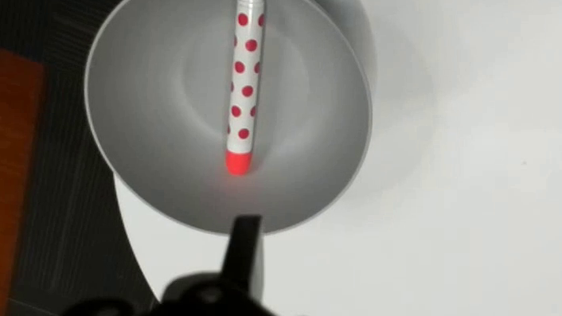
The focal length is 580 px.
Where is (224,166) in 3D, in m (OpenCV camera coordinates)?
(-0.040, 0.006, 0.417)

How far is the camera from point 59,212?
1.402 meters

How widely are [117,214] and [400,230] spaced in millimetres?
1051

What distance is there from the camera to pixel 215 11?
37.5 centimetres

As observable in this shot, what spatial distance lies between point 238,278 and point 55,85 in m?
1.234

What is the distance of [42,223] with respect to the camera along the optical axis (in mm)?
1423

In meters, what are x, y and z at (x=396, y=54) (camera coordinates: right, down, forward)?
(0.077, -0.068, 0.385)

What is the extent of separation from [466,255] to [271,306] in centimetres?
17.0

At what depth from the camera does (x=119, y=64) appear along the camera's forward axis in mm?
367

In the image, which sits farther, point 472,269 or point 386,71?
point 472,269

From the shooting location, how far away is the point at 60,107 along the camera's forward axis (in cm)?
127.6

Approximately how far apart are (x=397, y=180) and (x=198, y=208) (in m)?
0.147

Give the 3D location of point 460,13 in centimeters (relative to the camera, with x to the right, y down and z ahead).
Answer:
(11.4, -9.2, 36.8)

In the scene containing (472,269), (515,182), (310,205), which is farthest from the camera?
(472,269)

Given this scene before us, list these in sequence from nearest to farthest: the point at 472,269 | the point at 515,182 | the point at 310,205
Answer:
the point at 310,205 < the point at 515,182 < the point at 472,269

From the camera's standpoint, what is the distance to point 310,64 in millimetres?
384

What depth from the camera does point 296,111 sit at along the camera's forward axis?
402mm

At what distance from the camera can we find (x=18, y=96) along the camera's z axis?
1278 millimetres

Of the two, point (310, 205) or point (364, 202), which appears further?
point (364, 202)

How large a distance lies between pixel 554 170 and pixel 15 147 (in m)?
1.219

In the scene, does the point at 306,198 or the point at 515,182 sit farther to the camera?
the point at 515,182

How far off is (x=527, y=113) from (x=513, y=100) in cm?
1.4

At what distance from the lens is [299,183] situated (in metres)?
0.397
